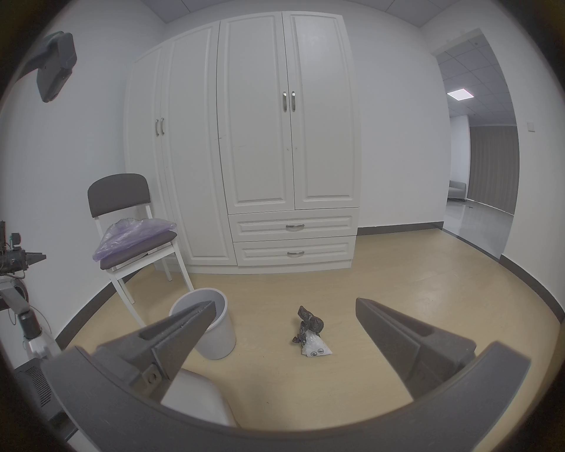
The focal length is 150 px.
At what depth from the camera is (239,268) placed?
1023mm

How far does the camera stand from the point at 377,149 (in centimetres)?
125.3

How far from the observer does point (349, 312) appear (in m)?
0.68

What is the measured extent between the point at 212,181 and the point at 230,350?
0.85 meters

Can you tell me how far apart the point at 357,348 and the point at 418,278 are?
71.5 centimetres

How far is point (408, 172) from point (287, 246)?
1.55 meters

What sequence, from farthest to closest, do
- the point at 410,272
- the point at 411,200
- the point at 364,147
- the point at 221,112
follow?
1. the point at 411,200
2. the point at 364,147
3. the point at 410,272
4. the point at 221,112

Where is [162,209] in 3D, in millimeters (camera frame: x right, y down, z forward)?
(-815, -118, 867)

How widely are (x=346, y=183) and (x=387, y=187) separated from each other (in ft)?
3.06

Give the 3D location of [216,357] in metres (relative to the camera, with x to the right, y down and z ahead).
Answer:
(-0.262, 0.523, 0.462)

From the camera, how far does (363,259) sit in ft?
3.65

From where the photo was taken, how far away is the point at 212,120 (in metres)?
0.69

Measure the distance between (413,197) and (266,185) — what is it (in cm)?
167.4

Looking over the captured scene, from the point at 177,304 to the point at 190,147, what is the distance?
0.81 meters

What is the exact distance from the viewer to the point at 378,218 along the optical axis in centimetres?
150.5

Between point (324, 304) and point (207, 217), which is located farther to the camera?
point (207, 217)

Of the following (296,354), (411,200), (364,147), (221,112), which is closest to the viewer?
(296,354)

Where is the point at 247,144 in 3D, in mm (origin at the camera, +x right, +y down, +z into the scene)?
(-184, -440, 747)

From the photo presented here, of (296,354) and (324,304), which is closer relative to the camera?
(296,354)

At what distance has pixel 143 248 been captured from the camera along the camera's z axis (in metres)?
0.51

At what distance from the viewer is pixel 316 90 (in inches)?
25.18

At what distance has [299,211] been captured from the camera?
0.88 m

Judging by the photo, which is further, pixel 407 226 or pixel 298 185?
pixel 407 226
